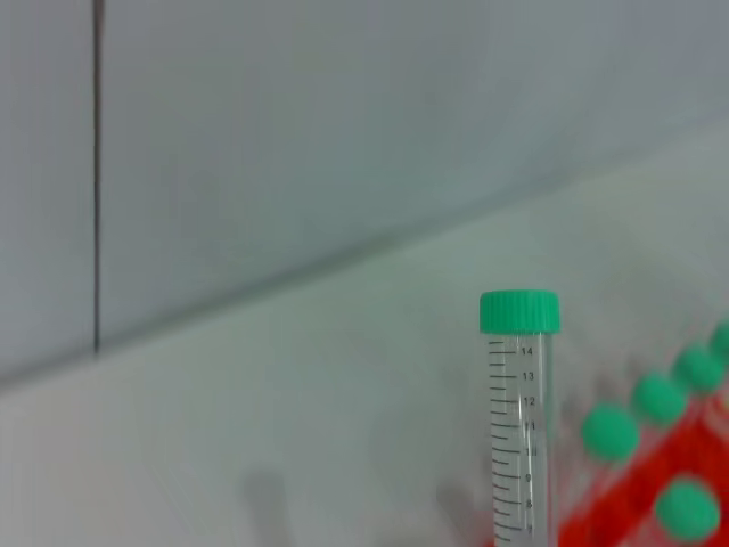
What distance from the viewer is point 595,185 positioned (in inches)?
26.35

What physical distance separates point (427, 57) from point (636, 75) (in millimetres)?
257

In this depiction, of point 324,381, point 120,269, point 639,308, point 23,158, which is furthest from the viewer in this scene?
point 639,308

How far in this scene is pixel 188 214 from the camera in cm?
36.0

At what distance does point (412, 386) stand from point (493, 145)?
0.189 meters

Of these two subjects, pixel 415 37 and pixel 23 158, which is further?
pixel 415 37

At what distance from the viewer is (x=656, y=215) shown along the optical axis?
0.661m

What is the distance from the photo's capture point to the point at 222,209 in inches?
14.67

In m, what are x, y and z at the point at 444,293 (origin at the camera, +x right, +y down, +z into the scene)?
(0.063, 0.012, 0.498)

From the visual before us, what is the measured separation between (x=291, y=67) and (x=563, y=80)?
0.245m

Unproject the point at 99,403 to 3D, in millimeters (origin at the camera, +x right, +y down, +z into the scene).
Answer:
(-133, 66, 363)

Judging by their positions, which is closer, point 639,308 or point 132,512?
point 132,512

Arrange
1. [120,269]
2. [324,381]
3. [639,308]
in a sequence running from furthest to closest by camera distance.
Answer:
[639,308] → [324,381] → [120,269]

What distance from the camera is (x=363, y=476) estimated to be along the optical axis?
373mm

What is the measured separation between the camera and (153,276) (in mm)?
377

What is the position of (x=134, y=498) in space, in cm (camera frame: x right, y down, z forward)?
(-10.5, 10.5, 33.2)

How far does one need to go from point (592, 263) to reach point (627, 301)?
0.139ft

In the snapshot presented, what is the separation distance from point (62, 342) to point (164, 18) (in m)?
0.187

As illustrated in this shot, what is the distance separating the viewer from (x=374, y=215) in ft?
1.532

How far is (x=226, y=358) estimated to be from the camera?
1.328 feet

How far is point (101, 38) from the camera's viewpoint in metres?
0.265

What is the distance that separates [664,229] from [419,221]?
0.897ft

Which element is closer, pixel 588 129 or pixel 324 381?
pixel 324 381
